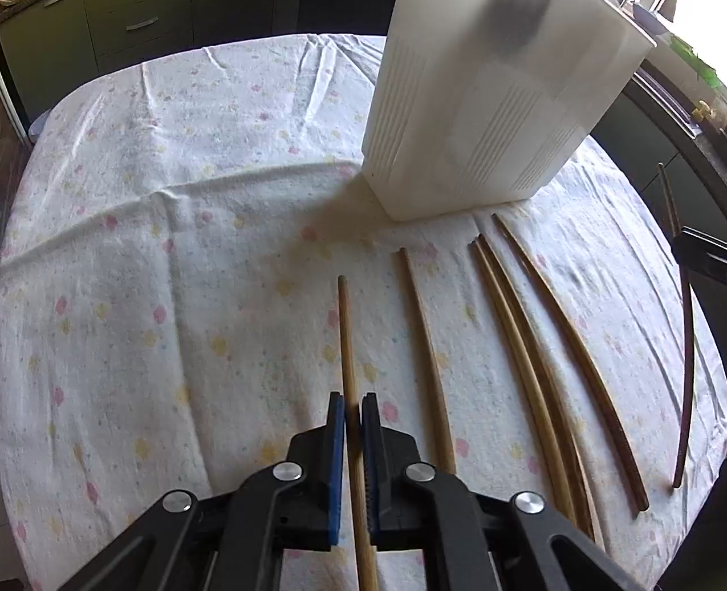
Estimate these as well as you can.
Can you tell me whether the cloth-covered table near (x=154, y=287) or the spot at pixel (x=636, y=175) is closer to the camera?
cloth-covered table near (x=154, y=287)
Can you tell how far the light chopstick near (x=348, y=339) is from the camera (mm)?
155
Estimate the camera's range to the spot at pixel (x=511, y=255). Report lengths in mm.
205
How far away does the white slotted utensil holder near (x=485, y=99) sit from the point where this was shot (mm)?
124
Give the 3D distance separating the light chopstick near (x=348, y=339) and the spot at pixel (x=634, y=303). Report lengths in mm.
234
Pick the nearer of the spot at pixel (x=243, y=202) and the spot at pixel (x=634, y=303).
spot at pixel (x=243, y=202)
Which is nearer to the camera, would you say: the spot at pixel (x=330, y=562) or the spot at pixel (x=552, y=503)?
spot at pixel (x=330, y=562)
